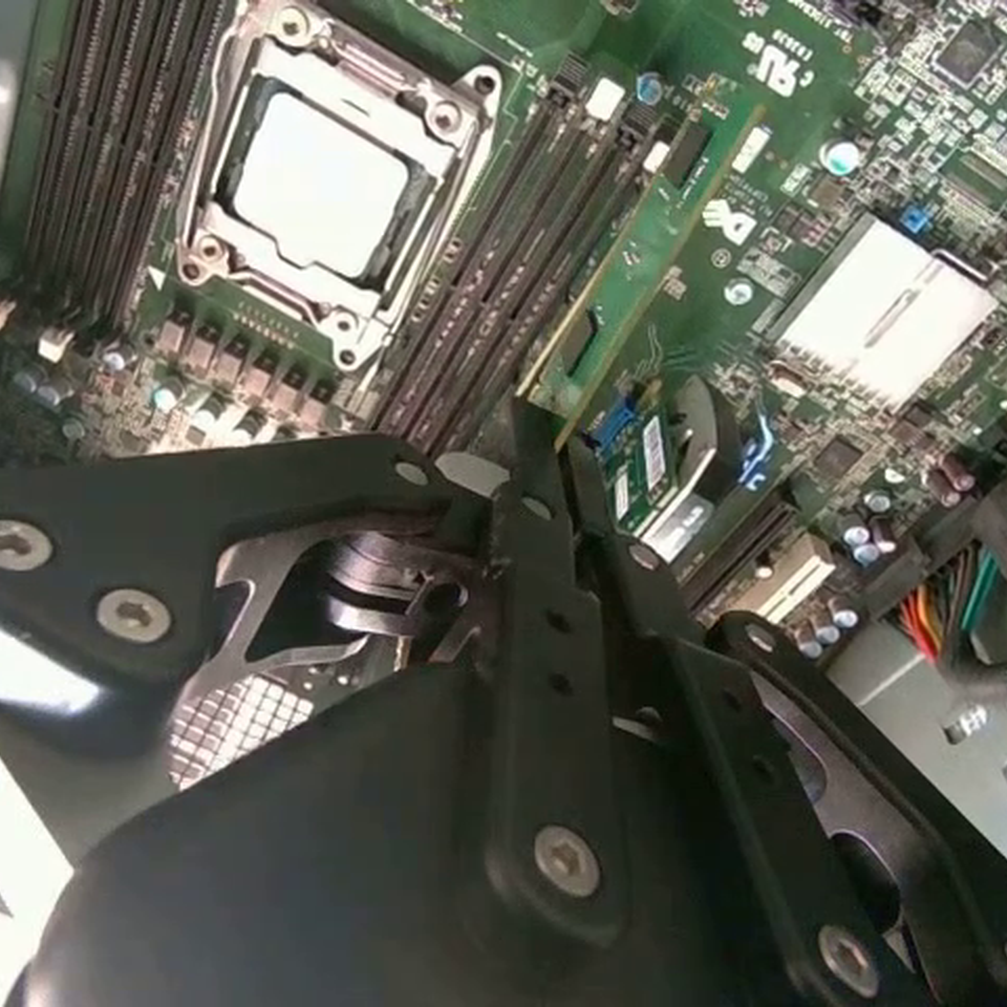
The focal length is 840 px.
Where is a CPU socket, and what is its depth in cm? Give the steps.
Position in the image: (338, 166)
Edges: (283, 311), (375, 42)
Size in the image = √((375 − 283)² + (311 − 42)²) = 284 px
Actual size ≈ 8.3 cm
Distance from the camera = focal length × actual size ÷ size in the image = 840 × 8.3 ÷ 284 = 24.5 cm
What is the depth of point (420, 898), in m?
0.065
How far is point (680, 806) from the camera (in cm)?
8.7
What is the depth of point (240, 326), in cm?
27.4
